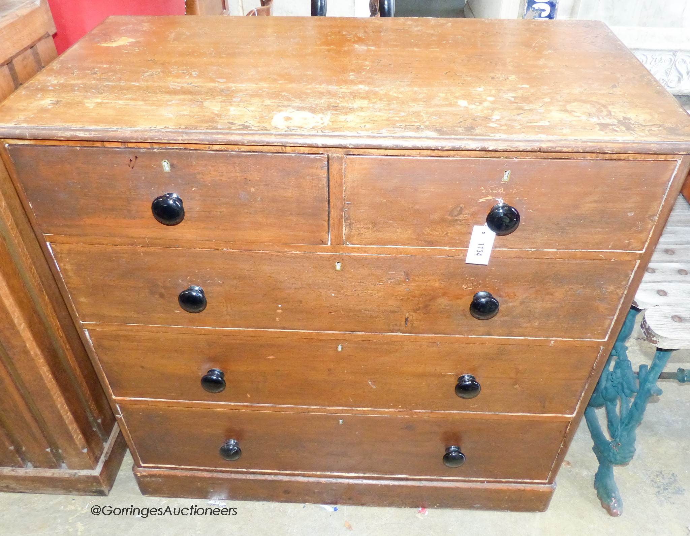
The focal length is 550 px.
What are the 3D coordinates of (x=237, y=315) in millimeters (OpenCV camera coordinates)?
(-239, 106, 1214)

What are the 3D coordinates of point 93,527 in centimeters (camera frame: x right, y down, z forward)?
(-74, 76, 161)

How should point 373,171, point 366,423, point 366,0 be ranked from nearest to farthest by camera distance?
point 373,171 → point 366,423 → point 366,0

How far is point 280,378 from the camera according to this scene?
52.9 inches

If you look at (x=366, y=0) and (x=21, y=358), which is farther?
(x=366, y=0)

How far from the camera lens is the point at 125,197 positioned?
1.02 m

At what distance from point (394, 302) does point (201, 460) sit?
2.65 feet

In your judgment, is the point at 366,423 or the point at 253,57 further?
the point at 366,423

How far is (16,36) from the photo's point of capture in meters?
1.16

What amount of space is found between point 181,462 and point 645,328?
132cm

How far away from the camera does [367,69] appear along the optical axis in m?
1.17

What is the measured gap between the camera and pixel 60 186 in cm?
101

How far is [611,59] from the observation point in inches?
47.7

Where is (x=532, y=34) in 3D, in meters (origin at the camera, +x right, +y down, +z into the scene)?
(0.46, -0.57, 1.34)

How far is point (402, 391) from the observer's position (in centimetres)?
135

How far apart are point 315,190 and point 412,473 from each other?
96 cm

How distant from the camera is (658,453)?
1813 millimetres

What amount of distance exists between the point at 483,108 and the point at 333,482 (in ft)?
3.69

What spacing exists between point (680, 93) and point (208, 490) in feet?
8.57

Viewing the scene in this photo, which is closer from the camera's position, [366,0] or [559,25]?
[559,25]

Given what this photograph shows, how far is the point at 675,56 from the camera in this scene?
2426 mm

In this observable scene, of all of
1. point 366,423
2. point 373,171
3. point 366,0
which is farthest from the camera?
point 366,0

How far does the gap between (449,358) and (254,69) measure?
78cm
